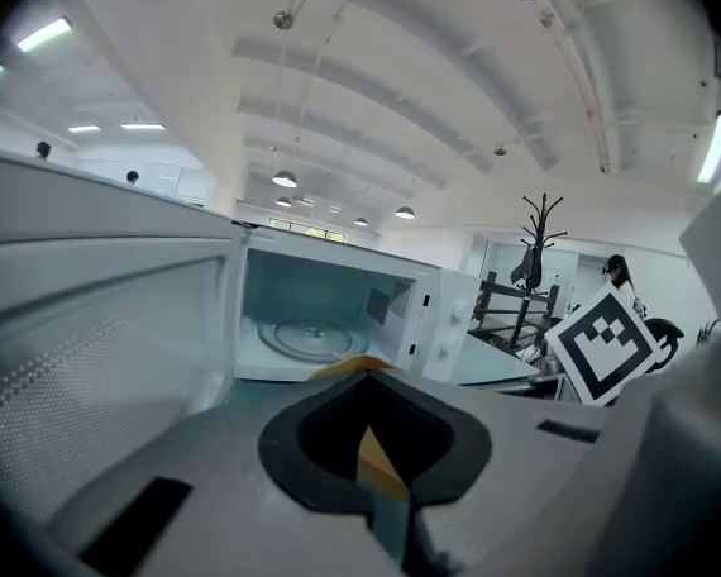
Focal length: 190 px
<question>Can you tell how far the spot at pixel column 342, row 167 is from the camera? Use centimeters. No need to be exact. Just the number.</question>
<answer>464</answer>
<question>Can you tell how far the spot at pixel column 495, row 378 is from the camera? Use centimeters. No need to be exact. Just the number.</question>
<answer>45</answer>
<question>Can you tell how far the spot at pixel column 239, row 315 is from the camera? Use centimeters. No need to be exact. Just the number.</question>
<answer>25</answer>
<question>Can you tell how far the spot at pixel column 435, row 163 is from the camera? Use centimeters. No need to be exact. Just the number.</question>
<answer>391</answer>
<question>Can you tell how far the spot at pixel column 444, row 303 is from the camera? Use centimeters. No need to be exact. Just the number.</question>
<answer>34</answer>
<question>Can you tell how far the spot at pixel column 347, row 276 is from the camera? Use centimeters. No need to be exact. Just the number.</question>
<answer>56</answer>
<question>distance camera the spot at pixel column 488, row 122
Use centimeters. No need to be exact. Just the number.</question>
<answer>218</answer>
<question>The spot at pixel column 239, row 315 from the spot at pixel column 342, row 167, distance? Use centimeters. No need to be exact. Just the number.</question>
<answer>554</answer>
